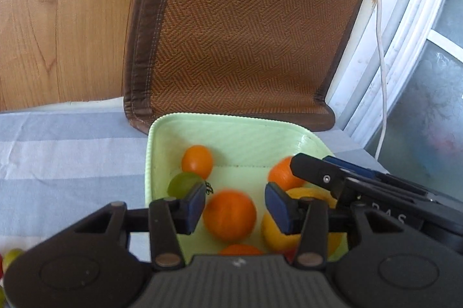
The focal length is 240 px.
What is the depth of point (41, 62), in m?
0.21
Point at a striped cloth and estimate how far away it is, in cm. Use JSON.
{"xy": [47, 168], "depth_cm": 17.4}
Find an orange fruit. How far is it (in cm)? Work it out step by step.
Position in the image: (197, 160)
Opposite edges: (183, 155), (212, 165)
Apparent size = sqrt((212 - 183)**2 + (165 - 155)**2) = 31 px
Real size ~ 2.8 cm
Distance from the camera = focal length * real size / apparent size = 240 * 2.8 / 31 = 21.7 cm
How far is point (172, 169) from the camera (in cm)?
20.3
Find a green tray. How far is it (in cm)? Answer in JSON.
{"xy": [246, 146], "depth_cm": 24.5}
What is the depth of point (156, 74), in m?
0.29
